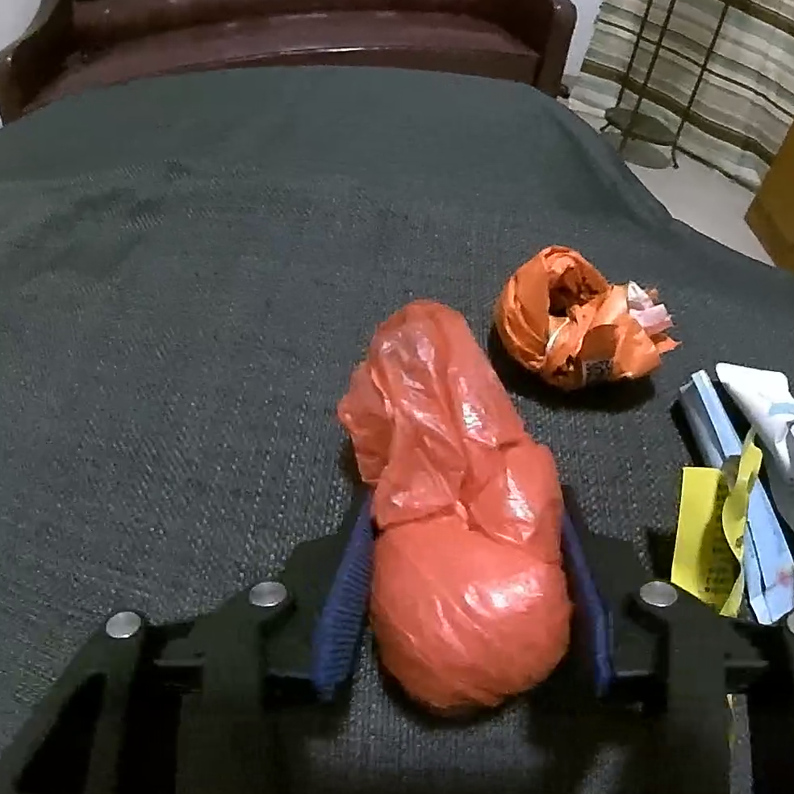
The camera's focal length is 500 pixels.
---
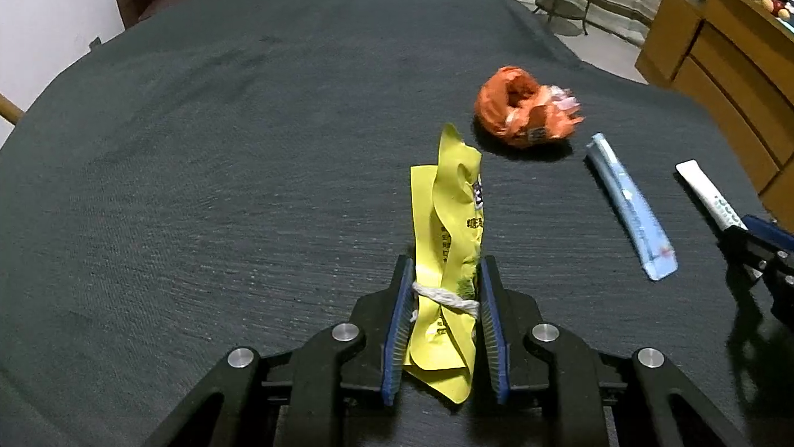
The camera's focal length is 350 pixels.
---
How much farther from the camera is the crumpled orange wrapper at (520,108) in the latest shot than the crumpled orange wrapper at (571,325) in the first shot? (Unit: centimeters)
3.3 centimeters

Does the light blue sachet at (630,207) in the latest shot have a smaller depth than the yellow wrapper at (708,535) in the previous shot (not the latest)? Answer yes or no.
no

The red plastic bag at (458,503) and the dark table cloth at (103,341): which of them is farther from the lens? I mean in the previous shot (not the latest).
the dark table cloth

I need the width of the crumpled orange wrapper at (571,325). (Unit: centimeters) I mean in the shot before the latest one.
3.7 centimeters

